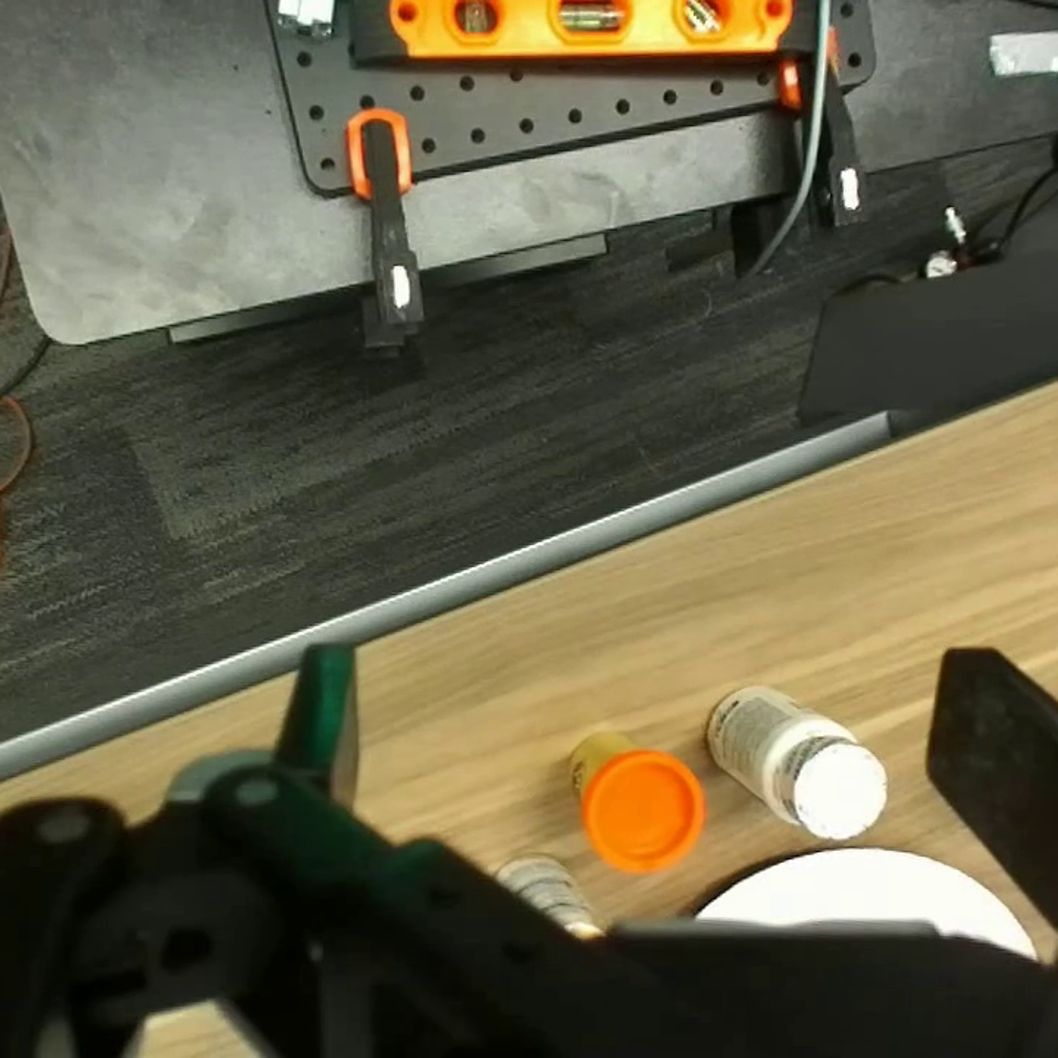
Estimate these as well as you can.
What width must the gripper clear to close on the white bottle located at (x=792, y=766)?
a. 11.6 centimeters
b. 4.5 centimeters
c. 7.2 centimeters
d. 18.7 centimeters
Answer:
b.
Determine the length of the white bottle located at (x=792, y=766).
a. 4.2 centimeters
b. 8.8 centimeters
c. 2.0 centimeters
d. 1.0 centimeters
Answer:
b.
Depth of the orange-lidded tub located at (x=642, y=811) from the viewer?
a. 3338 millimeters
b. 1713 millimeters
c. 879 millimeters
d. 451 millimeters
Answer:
d.
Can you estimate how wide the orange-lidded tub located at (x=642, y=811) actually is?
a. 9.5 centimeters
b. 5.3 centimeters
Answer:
b.
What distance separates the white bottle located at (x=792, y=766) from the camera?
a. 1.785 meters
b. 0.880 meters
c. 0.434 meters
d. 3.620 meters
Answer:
c.
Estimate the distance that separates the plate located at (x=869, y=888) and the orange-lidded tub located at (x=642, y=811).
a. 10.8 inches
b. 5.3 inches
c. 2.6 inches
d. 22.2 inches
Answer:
b.
